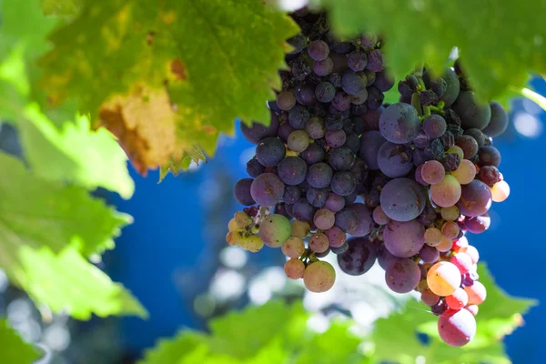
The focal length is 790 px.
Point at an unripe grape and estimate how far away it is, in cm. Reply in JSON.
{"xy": [318, 277], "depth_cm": 27.7}
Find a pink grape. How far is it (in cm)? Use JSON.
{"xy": [457, 327], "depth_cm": 28.6}
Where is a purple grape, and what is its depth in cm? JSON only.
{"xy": [403, 199], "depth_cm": 27.0}
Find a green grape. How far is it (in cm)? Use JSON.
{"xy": [275, 230], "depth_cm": 28.1}
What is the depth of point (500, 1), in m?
0.21
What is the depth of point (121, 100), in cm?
24.2
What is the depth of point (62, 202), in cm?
35.3
